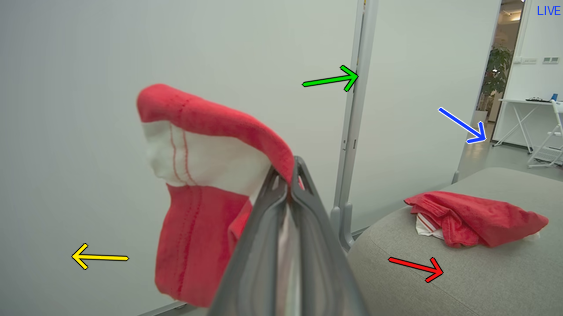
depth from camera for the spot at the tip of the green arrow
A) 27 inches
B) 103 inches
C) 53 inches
A)
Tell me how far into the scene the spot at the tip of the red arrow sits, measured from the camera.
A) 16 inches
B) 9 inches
A)
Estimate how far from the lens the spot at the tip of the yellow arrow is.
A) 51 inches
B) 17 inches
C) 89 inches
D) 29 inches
B)
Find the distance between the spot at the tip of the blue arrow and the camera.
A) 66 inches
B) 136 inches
B)
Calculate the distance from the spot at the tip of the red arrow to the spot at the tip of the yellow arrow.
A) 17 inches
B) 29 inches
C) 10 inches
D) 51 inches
B)
